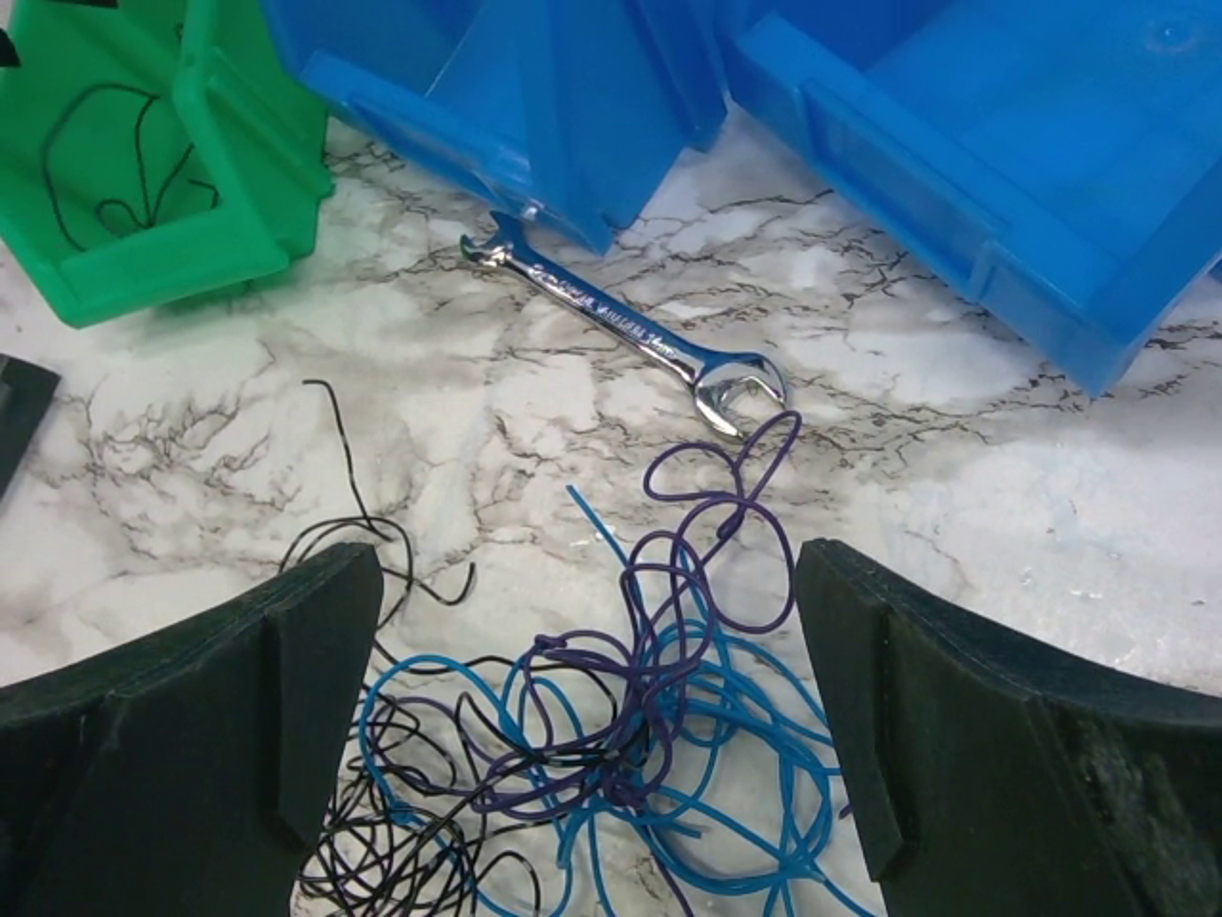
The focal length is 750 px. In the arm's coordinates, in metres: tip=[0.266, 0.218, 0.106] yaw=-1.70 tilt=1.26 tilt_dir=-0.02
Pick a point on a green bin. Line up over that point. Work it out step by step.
Green bin: at (163, 172)
Going straight down, the gripper lands at: (690, 625)
Offset right in the picture ≈ -0.263 m
Offset up in the picture ≈ 0.243 m
Picture right, in the arm's axes = (cos(yaw), sin(yaw)) = (cos(-1.70), sin(-1.70)) = (-0.129, -0.992)
Picture up, in the arm's axes = (-sin(yaw), cos(yaw)) = (0.992, -0.129)
Move = offset right · picture right + offset up · picture up = -0.263 · (-0.129, -0.992) + 0.243 · (0.992, -0.129) = (0.275, 0.230) m
New position = tip + move = (0.266, 0.218) + (0.275, 0.230) = (0.541, 0.448) m
Distance to move = √(0.275² + 0.230²) = 0.359 m
Lined up already (within 0.02 m)? 0.359 ≥ 0.02, so no
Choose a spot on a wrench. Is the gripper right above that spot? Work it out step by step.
Wrench: at (715, 377)
Going straight down, the gripper lands at: (690, 625)
Offset right in the picture ≈ 0.013 m
Offset up in the picture ≈ 0.080 m
Picture right, in the arm's axes = (cos(yaw), sin(yaw)) = (cos(-1.70), sin(-1.70)) = (-0.129, -0.992)
Picture up, in the arm's axes = (-sin(yaw), cos(yaw)) = (0.992, -0.129)
Move = offset right · picture right + offset up · picture up = 0.013 · (-0.129, -0.992) + 0.080 · (0.992, -0.129) = (0.078, -0.023) m
New position = tip + move = (0.266, 0.218) + (0.078, -0.023) = (0.344, 0.195) m
Distance to move = √(0.078² + (-0.023)²) = 0.081 m
Lined up (within 0.02 m)? 0.081 ≥ 0.02, so no
